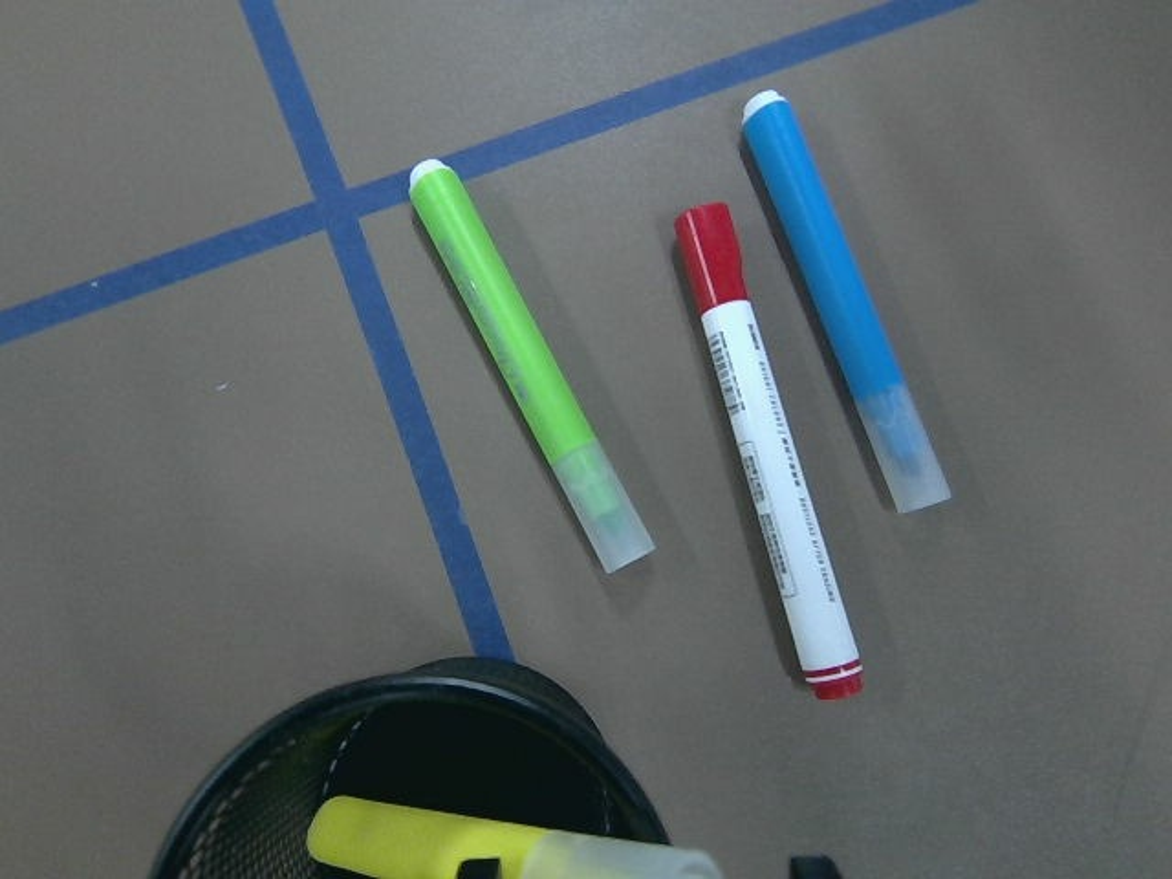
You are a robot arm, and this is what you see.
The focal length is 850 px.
Check the length of the green pen. Report lengths in centimetres. Number only. -> 13.1
Distance from the green pen at 568,440 to the yellow highlighter at 379,841, in centimetres? Number only. -> 11.1
Any idea how wide the green pen is, in centimetres? Number only. -> 1.5
